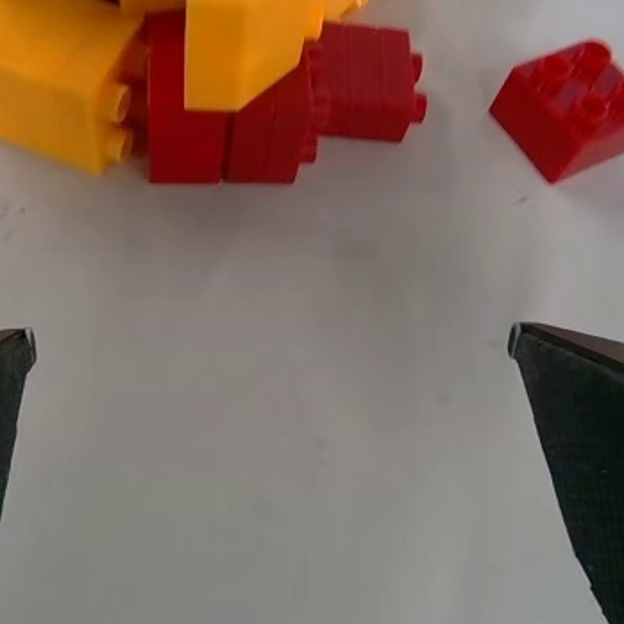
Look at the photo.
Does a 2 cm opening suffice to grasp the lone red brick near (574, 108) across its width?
Nope.
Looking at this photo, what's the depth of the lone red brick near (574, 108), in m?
It's roughly 0.187 m from the lens.
